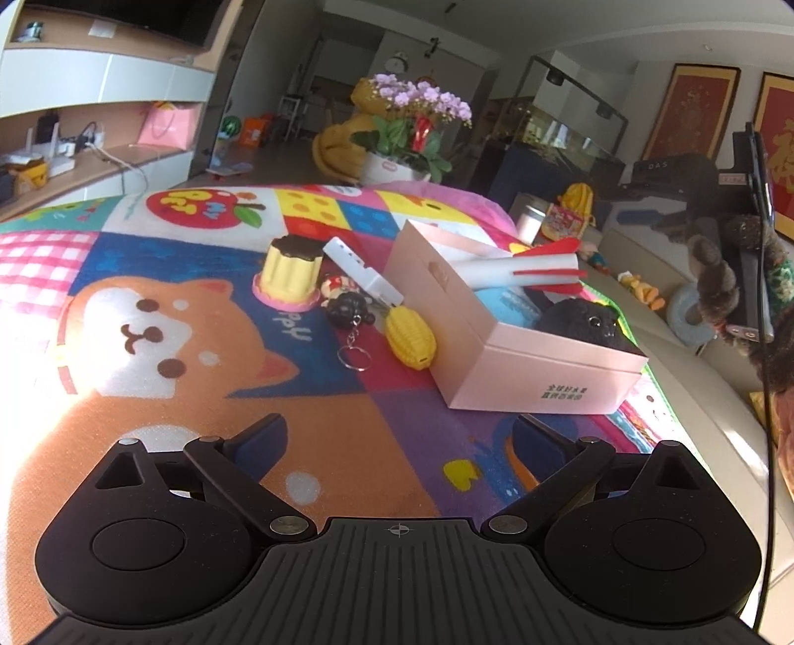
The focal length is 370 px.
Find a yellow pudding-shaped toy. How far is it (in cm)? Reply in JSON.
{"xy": [290, 275], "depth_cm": 26.1}
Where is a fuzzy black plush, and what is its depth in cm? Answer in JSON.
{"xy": [583, 322], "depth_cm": 29.8}
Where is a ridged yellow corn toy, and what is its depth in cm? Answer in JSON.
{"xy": [410, 338], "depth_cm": 25.5}
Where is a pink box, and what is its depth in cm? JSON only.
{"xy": [515, 367], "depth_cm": 23.2}
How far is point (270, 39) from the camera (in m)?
2.94
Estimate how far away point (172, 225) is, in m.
0.30
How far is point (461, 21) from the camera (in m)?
3.71
